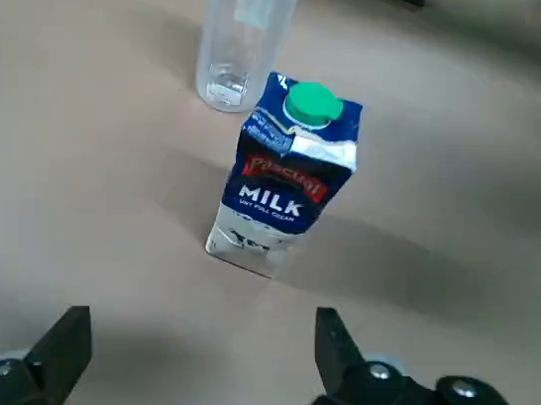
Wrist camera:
Q: how much do i slide the jaws over and up or down so they're lined up on the bottle cap
A: 6.1cm right, then 9.0cm up
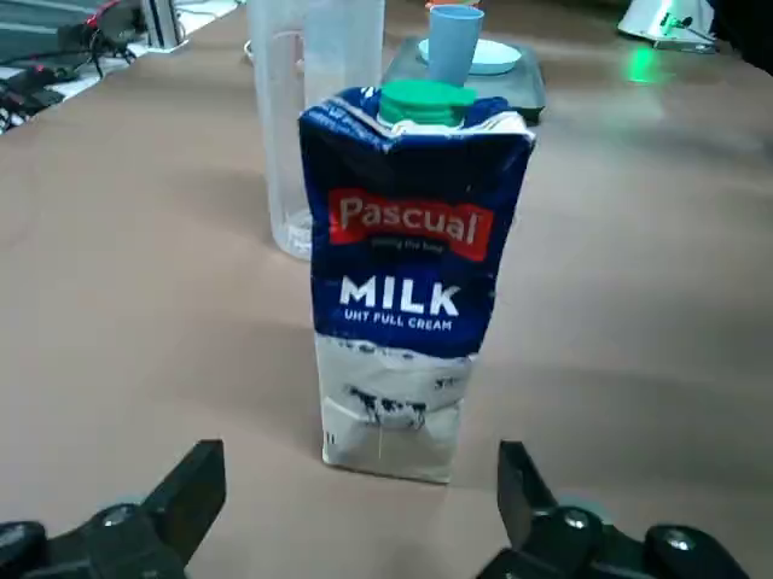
Q: how much do i slide the jaws over and up or down so they're lined up on the milk pack
A: 1.6cm right, then 8.1cm up
